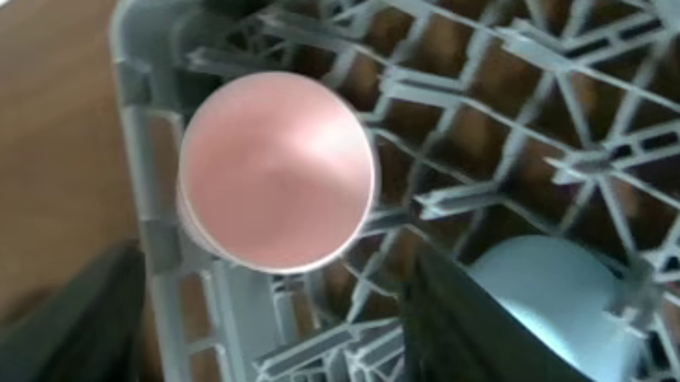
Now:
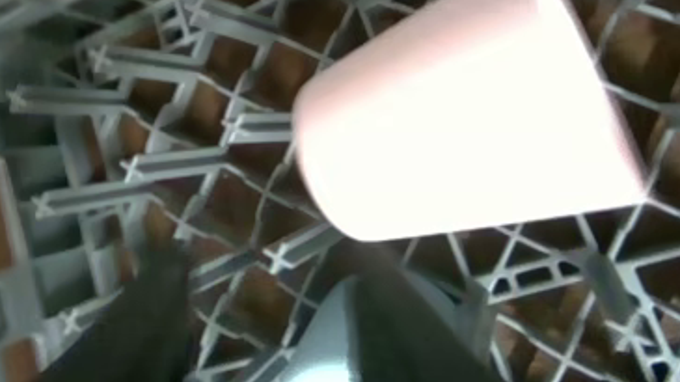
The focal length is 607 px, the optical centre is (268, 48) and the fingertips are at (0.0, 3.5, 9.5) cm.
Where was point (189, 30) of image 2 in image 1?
[350, 4]
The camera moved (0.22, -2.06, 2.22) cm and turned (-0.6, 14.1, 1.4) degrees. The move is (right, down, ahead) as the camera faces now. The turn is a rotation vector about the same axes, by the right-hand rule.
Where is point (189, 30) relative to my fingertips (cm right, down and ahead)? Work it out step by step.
Same point in image 1: (350, 4)
Lens distortion: small
Without the rotation = (350, 4) rotated by (0.6, -14.1, -1.4) degrees = (199, -2)
Disparity in y = -2 - 30 = -32 px
Pixels from centre = -2 - 48 = -50 px
Depth = (focal length * move down - pixels from centre * move ahead) / disparity = (607 * (-2.06) - (-50) * 2.22) / (-32) = (-1250.42 - (-111)) / (-32) = -1139.42 / (-32) = 35.6 cm
Right of the camera = (x - centre x) * depth / focal length = (189 - 268) * 35.6 / 607 = -4.6 cm
Down from the camera = (y - centre y) * depth / focal length = (30 - 48) * 35.6 / 607 = -1.1 cm
Offset = (right, down, depth) - fingertips = (-4.6, -1.1, 35.6) - (0.0, 3.5, 9.5) = (-4.6, -4.6, 26.1) cm
Is that point where the fingertips would close? no
